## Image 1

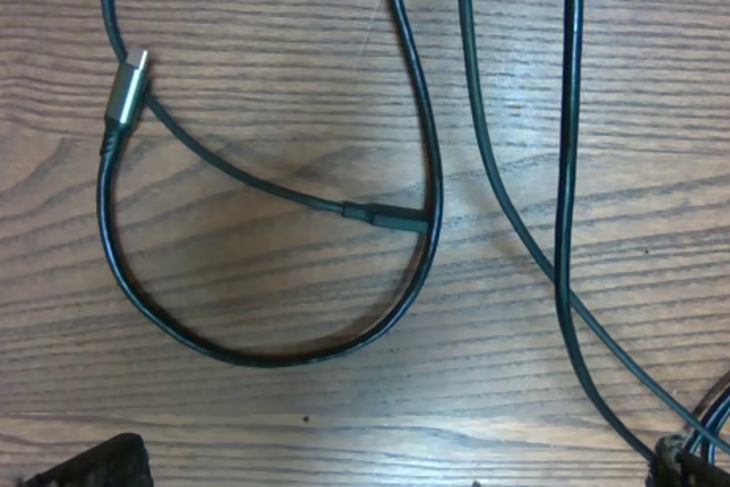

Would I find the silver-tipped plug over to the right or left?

left

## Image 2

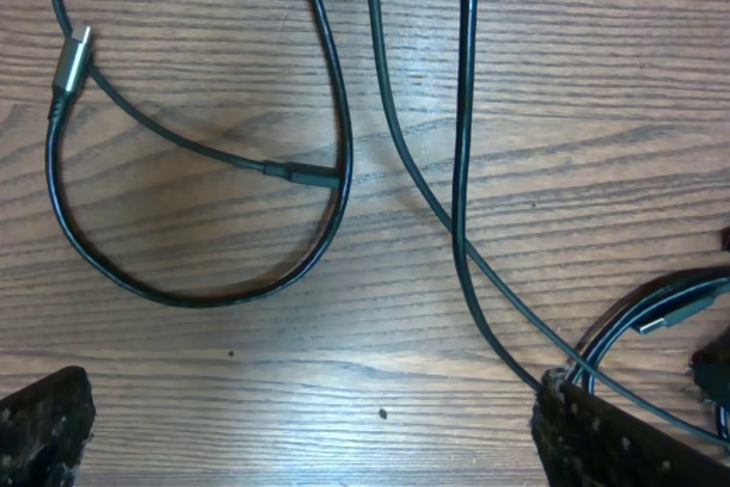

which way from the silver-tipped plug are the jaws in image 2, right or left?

right

